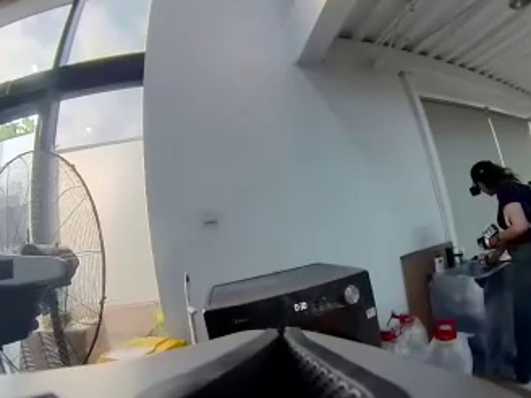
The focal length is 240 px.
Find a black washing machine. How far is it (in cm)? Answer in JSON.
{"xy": [284, 304], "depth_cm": 76.4}
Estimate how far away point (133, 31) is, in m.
1.796
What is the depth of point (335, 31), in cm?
152.0
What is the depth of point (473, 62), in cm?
229.3
